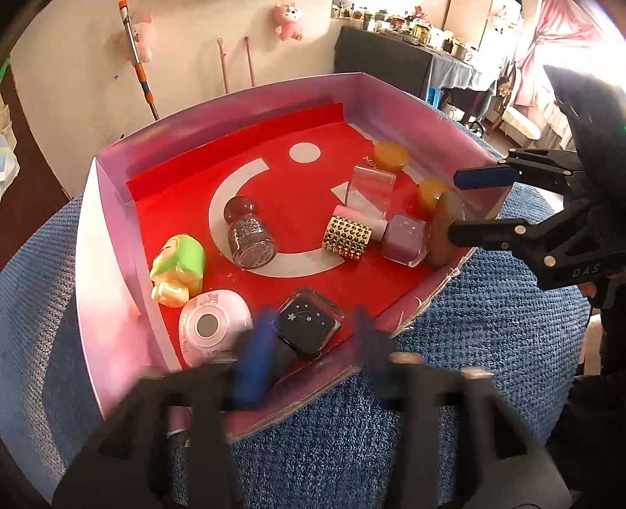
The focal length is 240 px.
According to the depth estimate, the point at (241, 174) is 22 centimeters from the camera.
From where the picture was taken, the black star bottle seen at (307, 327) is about 13 centimeters away.
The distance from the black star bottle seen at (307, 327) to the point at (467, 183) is 17 centimeters.
